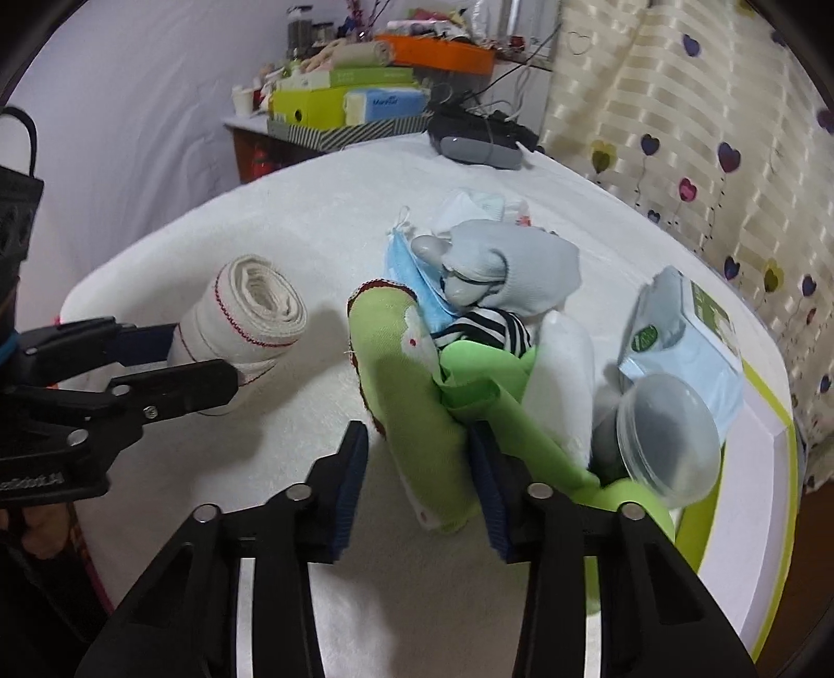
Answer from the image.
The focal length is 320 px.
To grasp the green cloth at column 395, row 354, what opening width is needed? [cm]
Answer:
2.7cm
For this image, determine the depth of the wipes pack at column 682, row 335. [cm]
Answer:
14.1cm
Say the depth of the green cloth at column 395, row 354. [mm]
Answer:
120mm
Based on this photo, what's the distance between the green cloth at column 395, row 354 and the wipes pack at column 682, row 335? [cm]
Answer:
16.6cm
